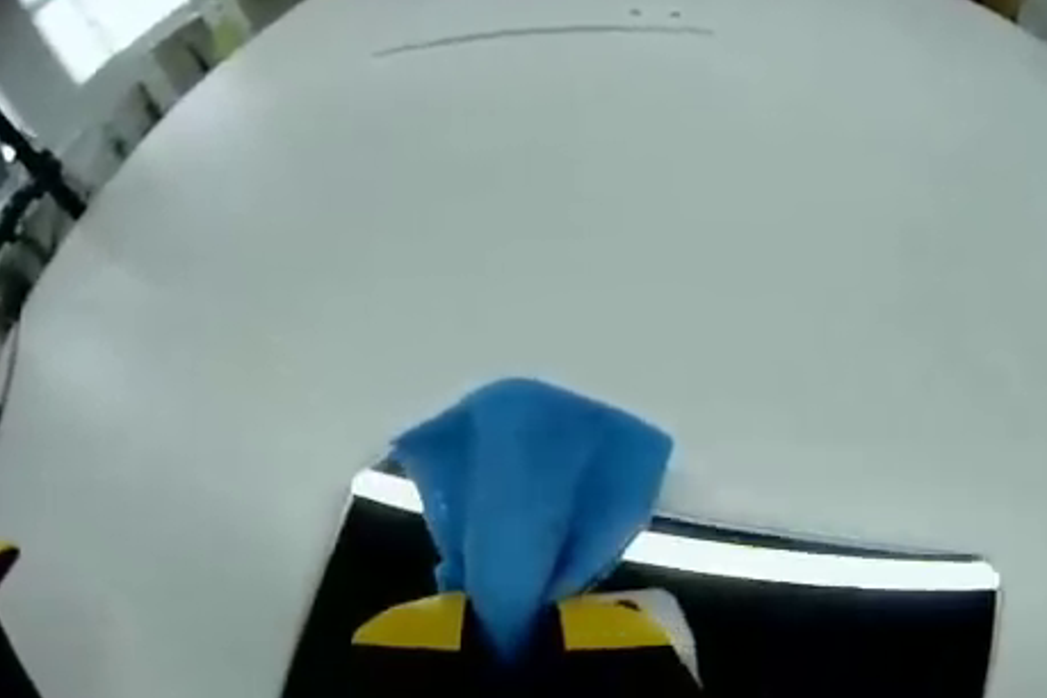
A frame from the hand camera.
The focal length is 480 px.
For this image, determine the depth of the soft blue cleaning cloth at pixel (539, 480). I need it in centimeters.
10.7 cm
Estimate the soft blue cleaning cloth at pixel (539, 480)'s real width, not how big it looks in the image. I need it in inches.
2.3 in
